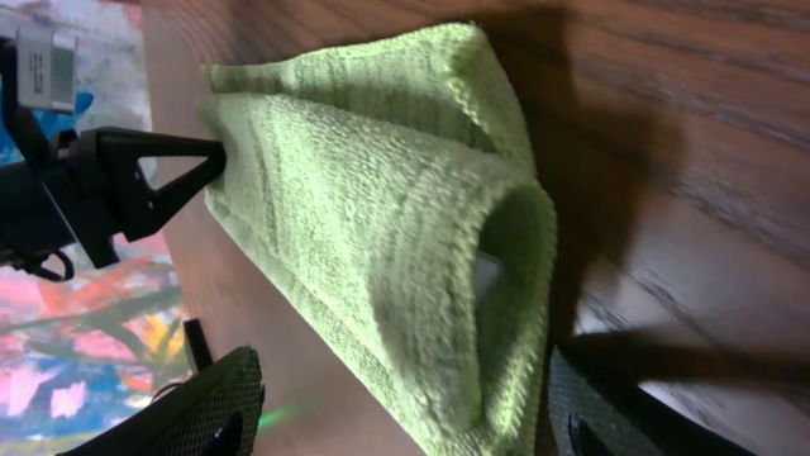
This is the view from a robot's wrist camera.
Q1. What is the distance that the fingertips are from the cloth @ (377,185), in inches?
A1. 1.8

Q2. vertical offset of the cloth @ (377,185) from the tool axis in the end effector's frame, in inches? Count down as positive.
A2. -1.5

